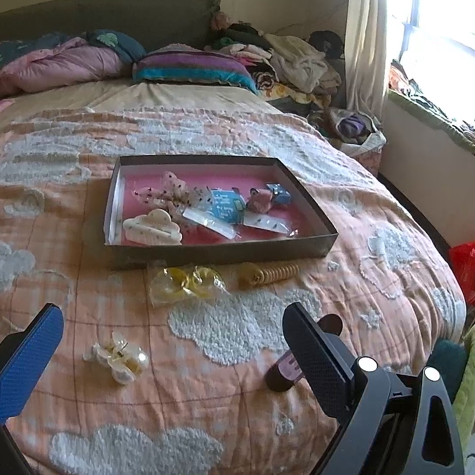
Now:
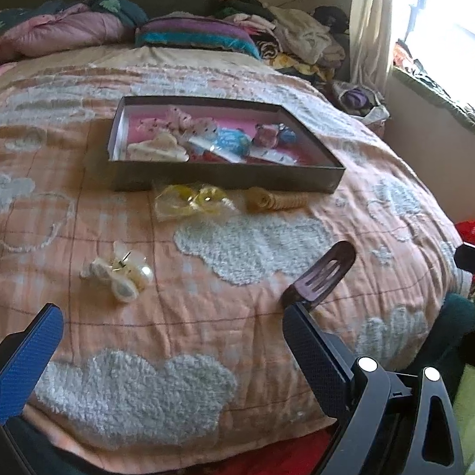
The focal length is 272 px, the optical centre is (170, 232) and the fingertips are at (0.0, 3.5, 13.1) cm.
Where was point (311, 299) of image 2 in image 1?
[292, 378]
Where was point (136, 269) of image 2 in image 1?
[132, 359]
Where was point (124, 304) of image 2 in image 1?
[123, 385]
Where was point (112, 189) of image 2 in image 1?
[109, 268]
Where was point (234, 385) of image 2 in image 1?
[220, 451]
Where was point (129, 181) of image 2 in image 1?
[125, 262]
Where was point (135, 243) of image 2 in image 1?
[132, 327]
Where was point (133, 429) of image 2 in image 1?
out of view
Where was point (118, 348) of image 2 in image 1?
[120, 423]
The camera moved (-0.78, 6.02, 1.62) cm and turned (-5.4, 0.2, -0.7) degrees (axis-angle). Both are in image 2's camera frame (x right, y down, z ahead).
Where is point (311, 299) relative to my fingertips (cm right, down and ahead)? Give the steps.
In image 1: (292, 378)
Lens distortion: too large to triangulate
Depth by eye ≈ 20.3 cm
Right of the camera ≈ 11.9 cm
Down from the camera ≈ 5.7 cm
From the fingertips = (right, down, depth) - fingertips = (11.9, 5.7, 20.3) - (0.0, 3.5, 13.1) = (11.9, 2.2, 7.2) cm
Would closing now pinch that exact spot? no
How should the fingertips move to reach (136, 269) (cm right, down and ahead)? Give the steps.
In image 1: (132, 359)
Lens distortion: too large to triangulate
Depth by eye ≈ 21.3 cm
Right of the camera ≈ -2.8 cm
Down from the camera ≈ 3.0 cm
From the fingertips = (right, down, depth) - fingertips = (-2.8, 3.0, 21.3) - (0.0, 3.5, 13.1) = (-2.8, -0.5, 8.2) cm
Would closing now pinch that exact spot? no
